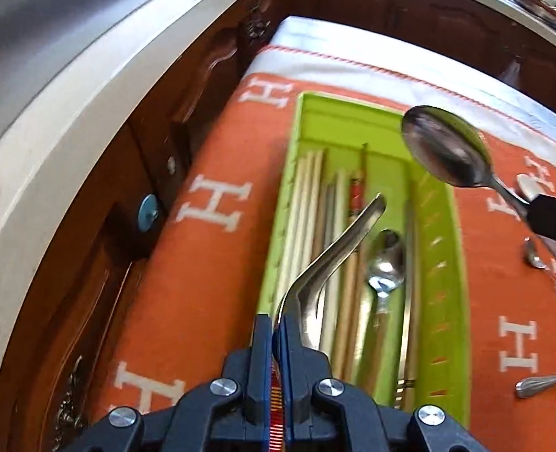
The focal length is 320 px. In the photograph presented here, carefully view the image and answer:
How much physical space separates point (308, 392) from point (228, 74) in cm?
49.3

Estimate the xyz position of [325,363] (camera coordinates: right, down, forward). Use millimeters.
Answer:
(14, 41, 89)

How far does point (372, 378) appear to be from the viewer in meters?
0.173

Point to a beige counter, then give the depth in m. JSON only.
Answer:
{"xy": [23, 213], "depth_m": 0.120}

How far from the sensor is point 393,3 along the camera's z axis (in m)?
0.730

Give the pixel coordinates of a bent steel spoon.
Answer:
(338, 245)

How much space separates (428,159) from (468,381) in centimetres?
12.8

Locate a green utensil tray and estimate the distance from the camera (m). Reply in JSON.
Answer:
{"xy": [442, 224], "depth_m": 0.202}

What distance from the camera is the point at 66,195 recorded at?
5.98 inches

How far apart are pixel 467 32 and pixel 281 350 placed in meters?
1.070

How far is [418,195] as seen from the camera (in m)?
0.247

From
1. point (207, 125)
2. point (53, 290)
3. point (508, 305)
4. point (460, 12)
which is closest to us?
point (53, 290)

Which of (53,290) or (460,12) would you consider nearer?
(53,290)

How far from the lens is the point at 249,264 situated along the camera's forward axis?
21.2 cm

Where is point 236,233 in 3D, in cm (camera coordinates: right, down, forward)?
(-2.9, 0.5, 22.4)

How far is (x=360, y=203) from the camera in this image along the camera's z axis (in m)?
0.238

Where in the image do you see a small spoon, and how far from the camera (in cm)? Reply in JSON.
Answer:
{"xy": [385, 266], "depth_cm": 20.5}

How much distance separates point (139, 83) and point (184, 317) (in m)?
0.165

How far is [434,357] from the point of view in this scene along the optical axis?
168mm

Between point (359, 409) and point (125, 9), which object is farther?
point (125, 9)

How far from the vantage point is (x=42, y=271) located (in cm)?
16.3
